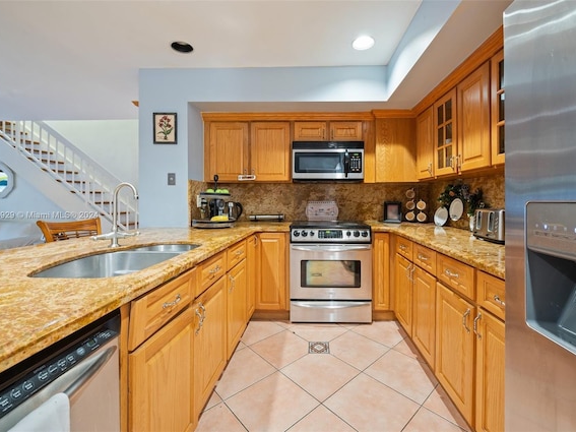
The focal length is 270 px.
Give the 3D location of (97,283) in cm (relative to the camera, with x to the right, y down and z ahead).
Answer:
(-58, 20, 82)

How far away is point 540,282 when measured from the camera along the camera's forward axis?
70 centimetres

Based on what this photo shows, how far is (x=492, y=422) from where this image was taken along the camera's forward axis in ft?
3.54

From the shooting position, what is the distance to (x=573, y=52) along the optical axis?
1.93 feet

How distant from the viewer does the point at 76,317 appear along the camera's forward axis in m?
0.60

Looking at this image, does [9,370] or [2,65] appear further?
[2,65]

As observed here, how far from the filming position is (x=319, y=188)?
3156 millimetres

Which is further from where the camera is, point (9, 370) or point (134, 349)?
point (134, 349)

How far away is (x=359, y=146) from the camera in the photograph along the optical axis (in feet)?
8.98

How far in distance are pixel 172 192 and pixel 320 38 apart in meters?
1.84

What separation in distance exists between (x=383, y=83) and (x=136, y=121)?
216 inches

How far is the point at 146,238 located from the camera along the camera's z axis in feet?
6.04

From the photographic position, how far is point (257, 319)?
260 cm

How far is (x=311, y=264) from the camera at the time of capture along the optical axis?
2.50 m

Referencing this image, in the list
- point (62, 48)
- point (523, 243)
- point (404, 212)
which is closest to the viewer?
point (523, 243)

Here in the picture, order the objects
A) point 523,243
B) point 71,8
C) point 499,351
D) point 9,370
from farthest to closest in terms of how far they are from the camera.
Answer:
1. point 71,8
2. point 499,351
3. point 523,243
4. point 9,370

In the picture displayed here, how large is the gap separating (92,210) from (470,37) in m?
5.67

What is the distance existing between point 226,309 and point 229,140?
1822 mm

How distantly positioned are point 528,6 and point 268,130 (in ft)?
7.65

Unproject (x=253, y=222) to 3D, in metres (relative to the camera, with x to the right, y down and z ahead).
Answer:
(-0.39, 0.07, 3.09)

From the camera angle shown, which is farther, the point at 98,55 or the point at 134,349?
the point at 98,55

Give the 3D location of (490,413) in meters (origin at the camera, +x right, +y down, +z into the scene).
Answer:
(0.84, 0.82, 1.09)

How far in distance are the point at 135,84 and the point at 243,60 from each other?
51.8 inches
